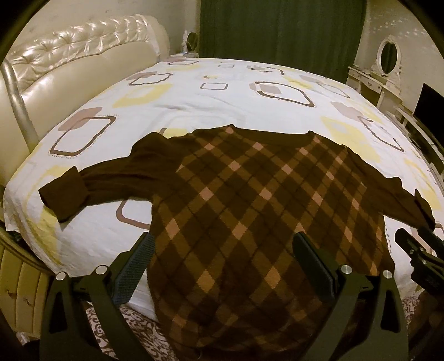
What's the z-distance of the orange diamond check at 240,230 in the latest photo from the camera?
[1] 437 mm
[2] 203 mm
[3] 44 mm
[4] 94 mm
2
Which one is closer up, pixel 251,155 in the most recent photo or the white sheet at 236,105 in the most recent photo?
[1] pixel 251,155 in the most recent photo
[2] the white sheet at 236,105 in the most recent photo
1
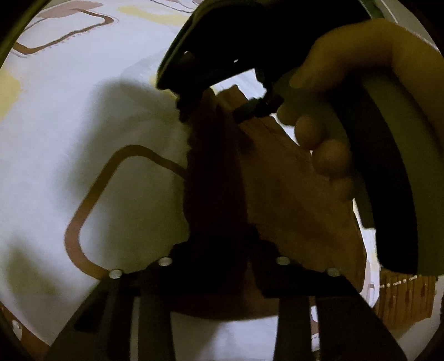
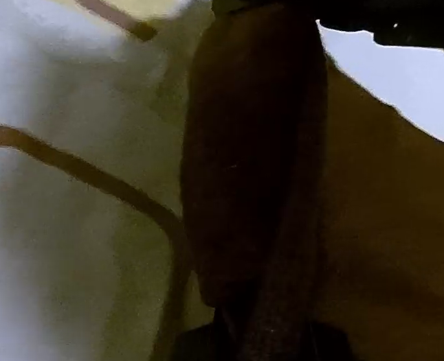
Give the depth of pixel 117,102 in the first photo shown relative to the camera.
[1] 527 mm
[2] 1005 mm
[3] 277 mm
1
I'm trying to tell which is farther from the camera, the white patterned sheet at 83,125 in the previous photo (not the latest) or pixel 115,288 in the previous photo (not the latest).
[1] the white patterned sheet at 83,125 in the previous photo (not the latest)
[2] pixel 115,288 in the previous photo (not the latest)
1
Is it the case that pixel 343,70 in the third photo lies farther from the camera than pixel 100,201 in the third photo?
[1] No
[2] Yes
2
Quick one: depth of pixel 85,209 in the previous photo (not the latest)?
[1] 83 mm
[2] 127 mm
1
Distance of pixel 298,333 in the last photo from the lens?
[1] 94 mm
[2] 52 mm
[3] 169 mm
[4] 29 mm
1
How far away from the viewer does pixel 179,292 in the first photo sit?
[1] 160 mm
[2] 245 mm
1
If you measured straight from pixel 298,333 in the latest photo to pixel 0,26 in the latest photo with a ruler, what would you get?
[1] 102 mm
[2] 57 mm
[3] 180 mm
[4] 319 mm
3
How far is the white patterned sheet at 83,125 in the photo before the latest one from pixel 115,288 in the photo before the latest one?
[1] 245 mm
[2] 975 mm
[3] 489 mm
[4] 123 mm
4
